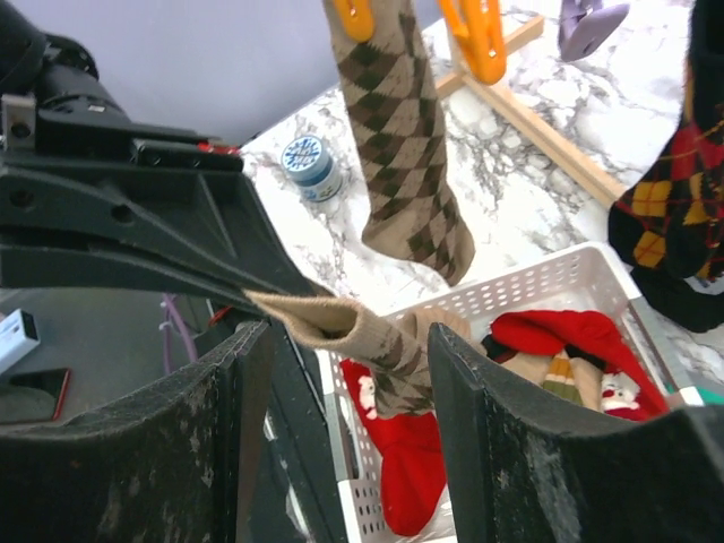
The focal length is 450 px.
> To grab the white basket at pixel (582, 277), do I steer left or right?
right
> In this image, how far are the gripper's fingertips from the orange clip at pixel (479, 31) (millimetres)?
around 130 mm
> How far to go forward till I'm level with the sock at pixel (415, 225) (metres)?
around 0.169 m
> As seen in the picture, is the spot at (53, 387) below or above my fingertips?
below
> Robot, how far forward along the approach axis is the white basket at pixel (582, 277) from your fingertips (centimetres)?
around 20.9 cm
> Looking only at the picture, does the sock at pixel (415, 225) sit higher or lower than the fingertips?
higher
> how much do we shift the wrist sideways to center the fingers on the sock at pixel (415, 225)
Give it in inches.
1.8 in right
